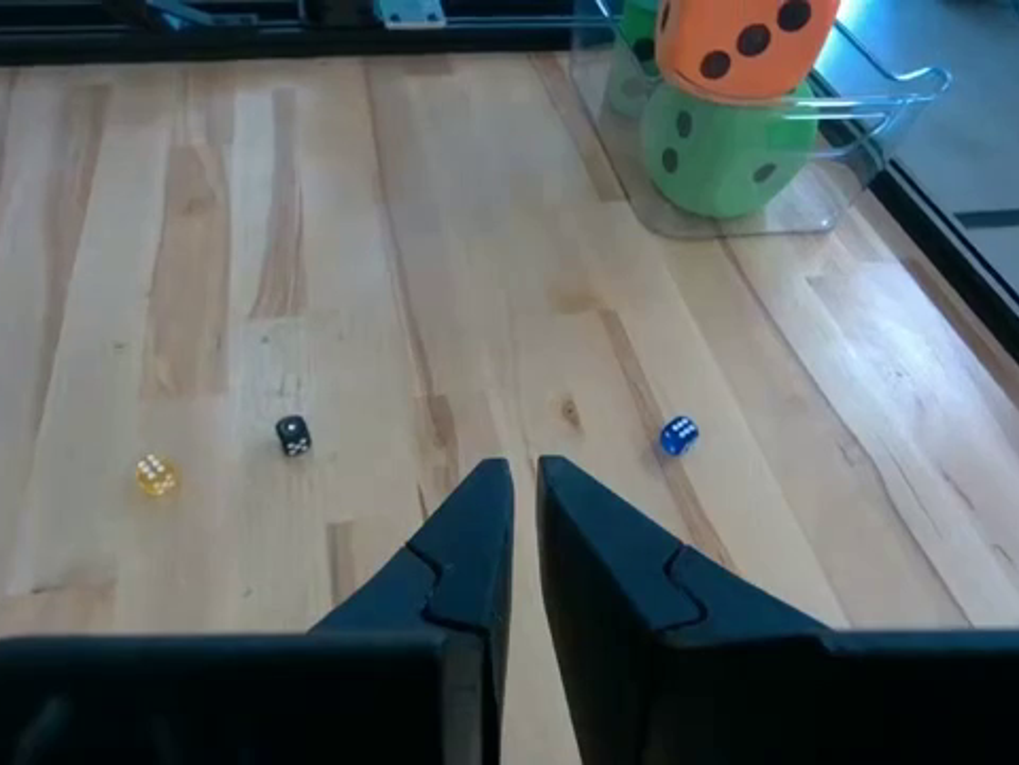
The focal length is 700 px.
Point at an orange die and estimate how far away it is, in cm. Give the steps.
Location: (741, 45)
Endpoints: (659, 49), (820, 49)
Size in pixels = 820 - 659 = 161 px
Physical size ≈ 8.4 cm
Distance from the camera = focal length × physical size / size in pixels = 700 × 8.4 / 161 = 36.5 cm
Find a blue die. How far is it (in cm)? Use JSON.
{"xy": [680, 432], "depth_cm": 34.2}
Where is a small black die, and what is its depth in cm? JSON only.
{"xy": [294, 434], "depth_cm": 32.5}
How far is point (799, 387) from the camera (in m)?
0.381
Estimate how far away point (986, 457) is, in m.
0.361
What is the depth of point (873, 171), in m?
0.459
